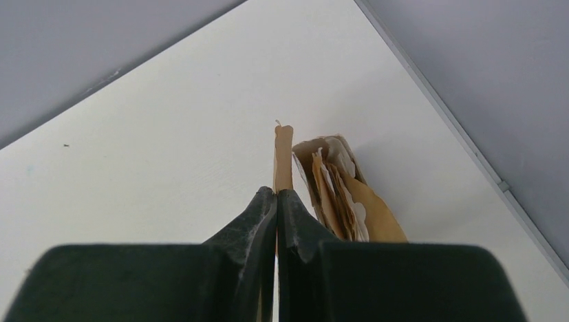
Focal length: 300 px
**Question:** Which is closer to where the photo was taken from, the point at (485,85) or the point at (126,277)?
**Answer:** point at (126,277)

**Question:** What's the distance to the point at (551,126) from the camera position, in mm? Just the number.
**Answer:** 307

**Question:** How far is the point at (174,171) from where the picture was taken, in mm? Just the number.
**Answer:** 488

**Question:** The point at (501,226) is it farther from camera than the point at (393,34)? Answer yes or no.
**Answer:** No

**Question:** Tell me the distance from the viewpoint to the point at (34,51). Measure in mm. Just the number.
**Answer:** 448

